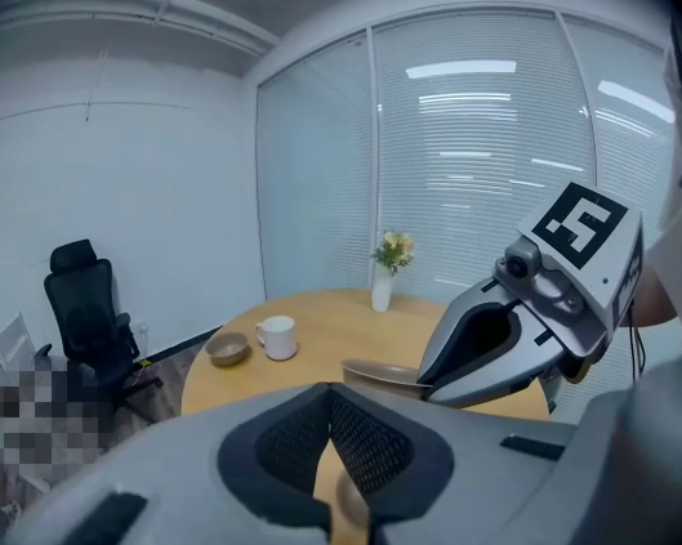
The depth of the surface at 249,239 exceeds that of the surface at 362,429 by 164 cm.
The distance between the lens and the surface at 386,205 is 104 cm.
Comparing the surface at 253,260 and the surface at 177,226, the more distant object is the surface at 253,260.
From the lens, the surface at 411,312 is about 78 cm away.
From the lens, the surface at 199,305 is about 145 cm away.
